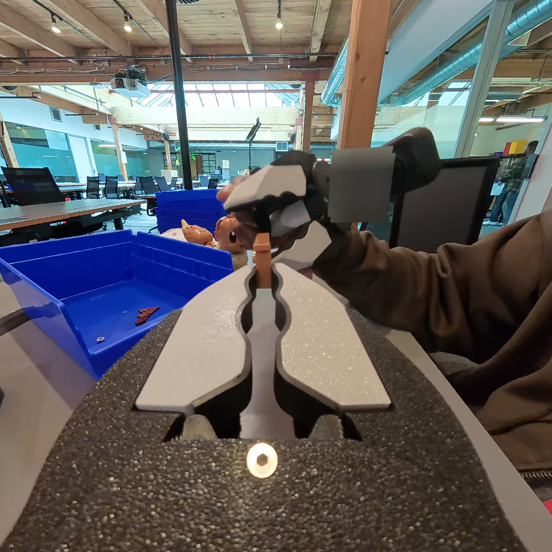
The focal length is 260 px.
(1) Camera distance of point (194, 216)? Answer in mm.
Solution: 953mm.
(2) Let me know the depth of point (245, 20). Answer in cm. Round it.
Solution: 420cm.
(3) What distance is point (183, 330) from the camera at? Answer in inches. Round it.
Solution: 3in.
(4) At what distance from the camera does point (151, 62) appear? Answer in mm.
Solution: 5059mm.
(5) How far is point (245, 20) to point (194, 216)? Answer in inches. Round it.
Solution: 197in.
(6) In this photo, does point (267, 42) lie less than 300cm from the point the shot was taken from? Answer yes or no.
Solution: No.
